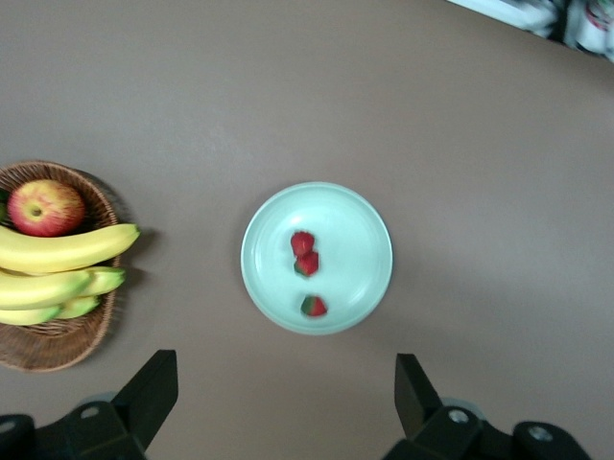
gripper lateral delta to the plate near (346, 225): 2.3 inches to the right
gripper lateral delta to the red strawberry near (314, 307): 0.6 inches to the right
wrist image vertical delta from the gripper axis to the plate near (346, 225): 1.7 inches up
forward distance from the fingertips along the approach axis to the plate near (346, 225): 13.5 inches
TCP to the red strawberry near (314, 307) along tool axis: 12.8 inches
